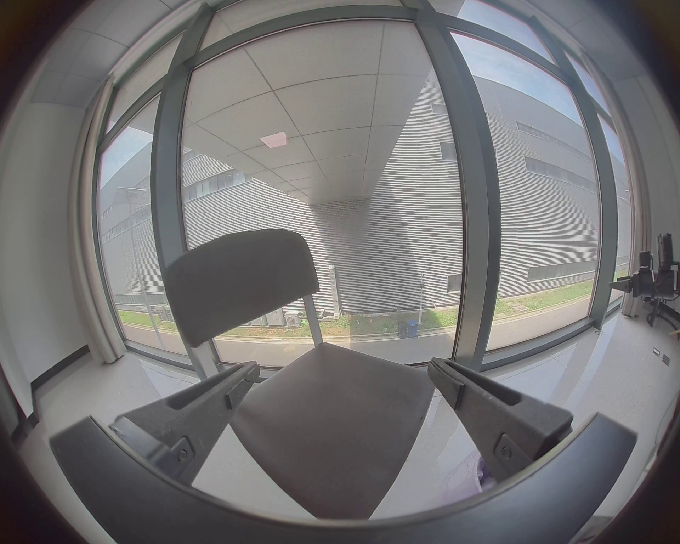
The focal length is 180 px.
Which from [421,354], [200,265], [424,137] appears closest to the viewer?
[200,265]

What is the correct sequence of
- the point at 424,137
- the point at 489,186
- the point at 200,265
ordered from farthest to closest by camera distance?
the point at 424,137, the point at 489,186, the point at 200,265

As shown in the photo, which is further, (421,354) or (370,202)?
(421,354)

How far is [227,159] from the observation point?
701 mm

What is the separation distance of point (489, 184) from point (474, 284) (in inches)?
15.68

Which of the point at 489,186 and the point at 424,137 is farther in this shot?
the point at 424,137

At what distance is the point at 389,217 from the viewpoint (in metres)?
0.718

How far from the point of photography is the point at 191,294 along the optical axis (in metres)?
0.293

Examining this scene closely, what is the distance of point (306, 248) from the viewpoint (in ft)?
1.749

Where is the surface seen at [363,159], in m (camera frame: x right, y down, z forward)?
(0.096, -0.453, 0.660)

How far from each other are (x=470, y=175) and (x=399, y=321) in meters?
0.706

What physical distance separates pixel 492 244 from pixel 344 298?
2.119 feet

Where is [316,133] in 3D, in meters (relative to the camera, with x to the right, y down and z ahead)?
(-0.095, -0.560, 0.622)

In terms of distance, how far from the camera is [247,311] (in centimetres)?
38.6

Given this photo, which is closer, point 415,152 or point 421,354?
point 415,152

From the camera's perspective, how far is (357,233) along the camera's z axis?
74.6cm

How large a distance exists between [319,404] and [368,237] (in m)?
0.612

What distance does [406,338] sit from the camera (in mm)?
844

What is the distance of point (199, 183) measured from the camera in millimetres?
742

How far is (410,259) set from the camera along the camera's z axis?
753mm

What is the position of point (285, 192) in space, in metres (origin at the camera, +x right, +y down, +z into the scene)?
(-0.233, -0.343, 0.727)

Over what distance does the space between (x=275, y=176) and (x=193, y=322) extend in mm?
662

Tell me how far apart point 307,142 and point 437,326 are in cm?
101.4
